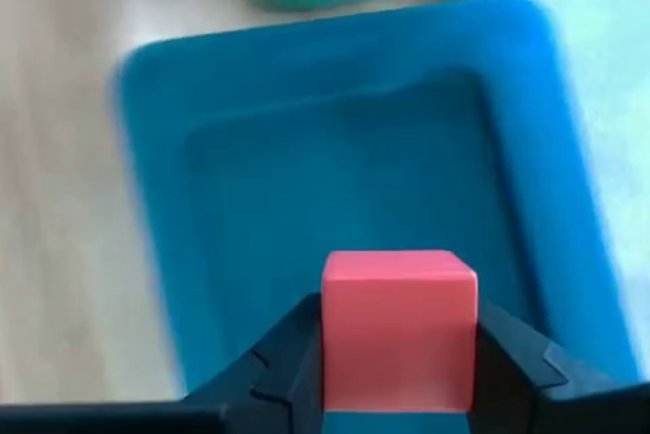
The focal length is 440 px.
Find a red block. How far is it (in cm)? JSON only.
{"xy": [400, 294], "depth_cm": 8.5}
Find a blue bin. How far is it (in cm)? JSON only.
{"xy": [364, 132], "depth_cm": 24.8}
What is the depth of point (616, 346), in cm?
20.1
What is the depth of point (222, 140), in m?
0.232
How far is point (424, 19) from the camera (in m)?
0.199
